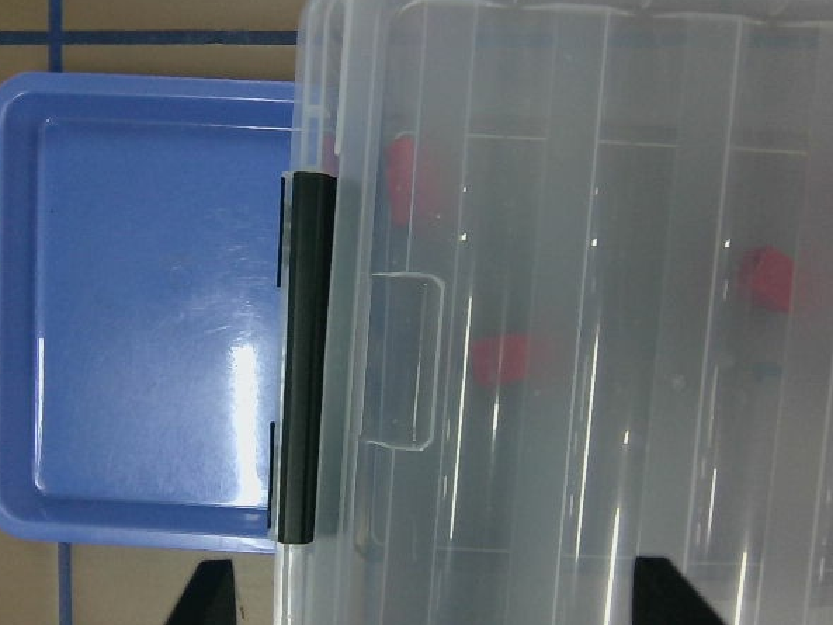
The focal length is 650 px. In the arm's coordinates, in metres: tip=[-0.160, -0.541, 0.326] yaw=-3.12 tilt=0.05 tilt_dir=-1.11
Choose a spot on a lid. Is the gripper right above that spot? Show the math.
Lid: pixel (132, 294)
Going straight down, the gripper lands at: (413, 383)
Offset right in the picture ≈ -0.208 m
Offset up in the picture ≈ 0.067 m
Picture right, in the arm's axes = (cos(yaw), sin(yaw)) = (cos(-3.12), sin(-3.12)) = (-1.000, -0.022)
Picture up, in the arm's axes = (-sin(yaw), cos(yaw)) = (0.022, -1.000)
Move = offset right × picture right + offset up × picture up = -0.208 × (-1.000, -0.022) + 0.067 × (0.022, -1.000) = (0.209, -0.062) m
New position = tip + move = (-0.160, -0.541) + (0.209, -0.062) = (0.049, -0.603) m
Distance to move = √(0.209² + (-0.062)²) = 0.218 m
Lined up (within 0.02 m)? 0.218 ≥ 0.02, so no
